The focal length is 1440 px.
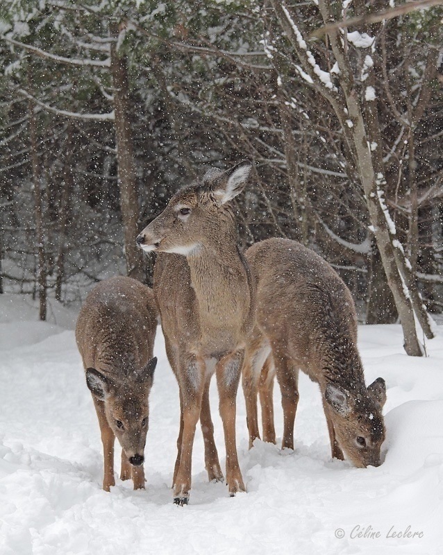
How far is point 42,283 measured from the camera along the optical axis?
34125 millimetres

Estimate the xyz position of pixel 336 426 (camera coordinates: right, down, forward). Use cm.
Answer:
(100, 130, 1252)

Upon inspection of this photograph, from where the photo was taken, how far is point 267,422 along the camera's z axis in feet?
51.3

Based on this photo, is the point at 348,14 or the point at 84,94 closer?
the point at 348,14

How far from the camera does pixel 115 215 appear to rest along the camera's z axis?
132ft

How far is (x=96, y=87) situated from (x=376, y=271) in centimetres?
785

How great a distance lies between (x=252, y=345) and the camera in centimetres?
1659

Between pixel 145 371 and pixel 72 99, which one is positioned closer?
pixel 145 371

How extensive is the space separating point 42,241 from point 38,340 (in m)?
4.95

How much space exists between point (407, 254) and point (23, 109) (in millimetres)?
16829

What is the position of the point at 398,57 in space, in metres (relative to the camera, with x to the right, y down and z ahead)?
(3.05, -3.81, 24.84)

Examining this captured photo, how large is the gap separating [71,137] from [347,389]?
24.8 metres

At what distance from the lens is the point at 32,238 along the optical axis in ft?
130

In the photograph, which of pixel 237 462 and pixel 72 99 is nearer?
pixel 237 462

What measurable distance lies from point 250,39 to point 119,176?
4329 mm

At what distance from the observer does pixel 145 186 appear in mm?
36500

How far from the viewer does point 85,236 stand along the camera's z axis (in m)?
39.7

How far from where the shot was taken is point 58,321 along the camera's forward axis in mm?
35781

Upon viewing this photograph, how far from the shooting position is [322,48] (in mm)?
17125

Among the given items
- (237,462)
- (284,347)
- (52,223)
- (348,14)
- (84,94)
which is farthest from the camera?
(52,223)

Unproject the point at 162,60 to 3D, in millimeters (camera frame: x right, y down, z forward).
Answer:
(-1227, -4486, 29719)

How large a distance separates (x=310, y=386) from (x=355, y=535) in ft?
35.6

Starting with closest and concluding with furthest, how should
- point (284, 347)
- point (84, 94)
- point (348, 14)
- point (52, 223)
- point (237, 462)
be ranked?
point (237, 462), point (284, 347), point (348, 14), point (84, 94), point (52, 223)
